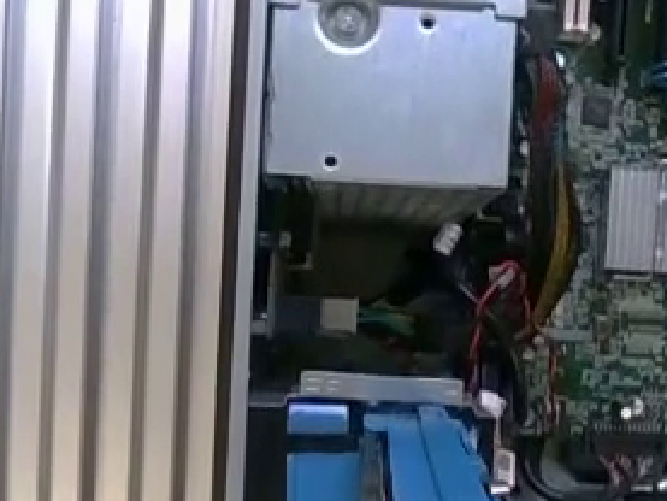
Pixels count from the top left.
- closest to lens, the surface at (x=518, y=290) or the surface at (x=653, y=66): the surface at (x=518, y=290)
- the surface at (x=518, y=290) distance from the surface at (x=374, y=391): 96mm
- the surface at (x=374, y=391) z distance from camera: 257mm
